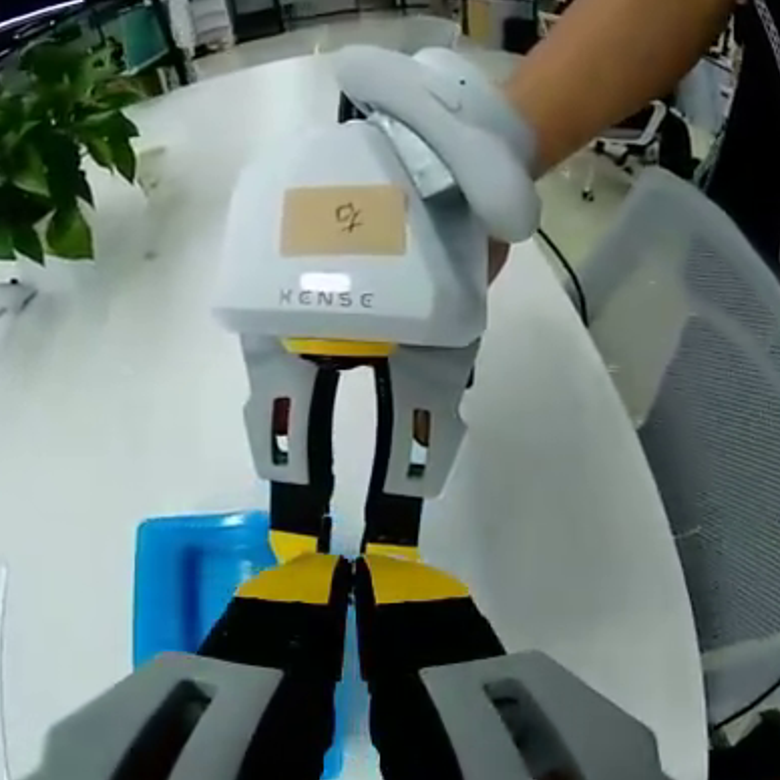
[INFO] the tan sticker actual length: 2.5 cm.
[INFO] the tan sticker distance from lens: 8.2 cm.
